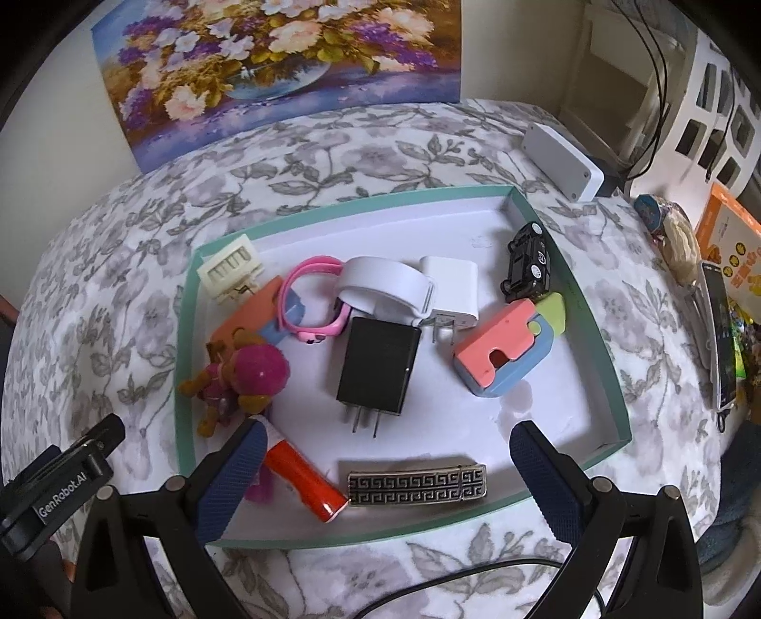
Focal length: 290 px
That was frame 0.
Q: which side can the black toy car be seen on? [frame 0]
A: right
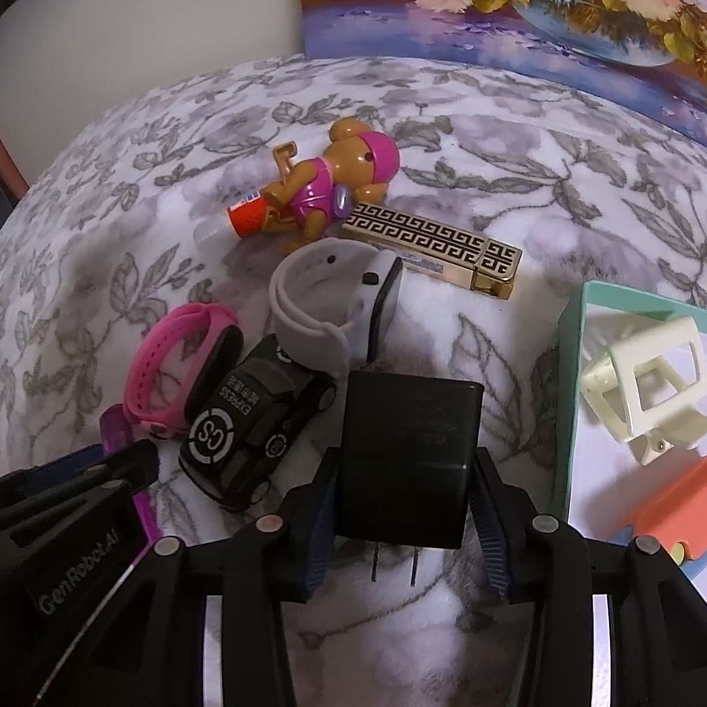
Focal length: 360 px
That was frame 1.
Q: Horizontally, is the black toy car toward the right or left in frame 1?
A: left
